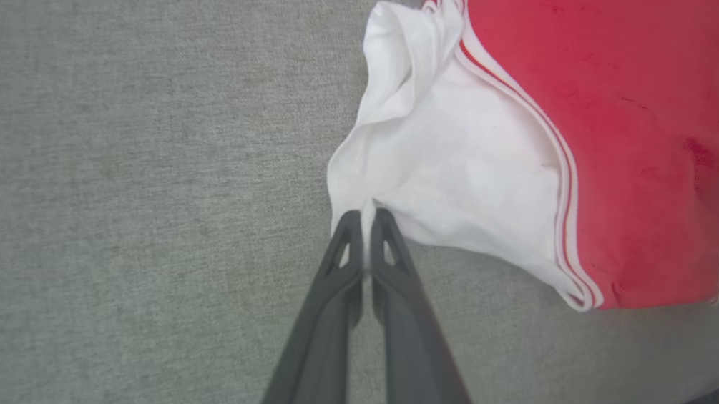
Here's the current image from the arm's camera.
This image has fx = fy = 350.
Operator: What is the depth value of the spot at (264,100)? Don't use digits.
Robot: Fifteen centimetres.
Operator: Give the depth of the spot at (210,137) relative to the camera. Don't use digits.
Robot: Fifteen centimetres.
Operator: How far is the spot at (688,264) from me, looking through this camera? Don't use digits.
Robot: Fourteen centimetres.
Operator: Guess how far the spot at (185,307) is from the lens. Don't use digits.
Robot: Thirteen centimetres.
